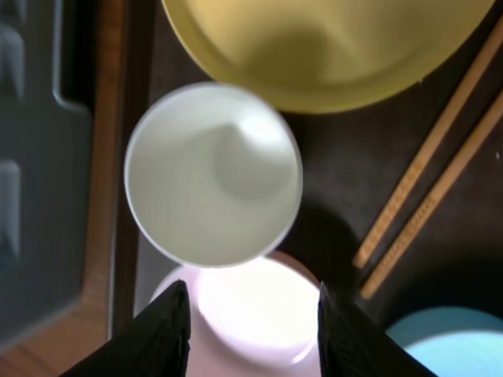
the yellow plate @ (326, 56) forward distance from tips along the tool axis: 141 mm
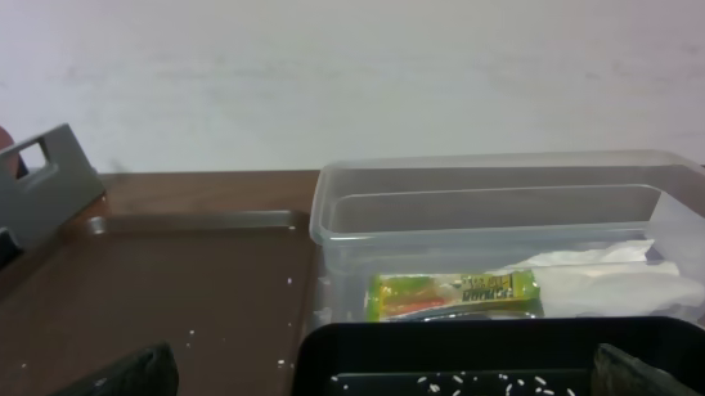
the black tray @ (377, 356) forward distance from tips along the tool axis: 156 mm
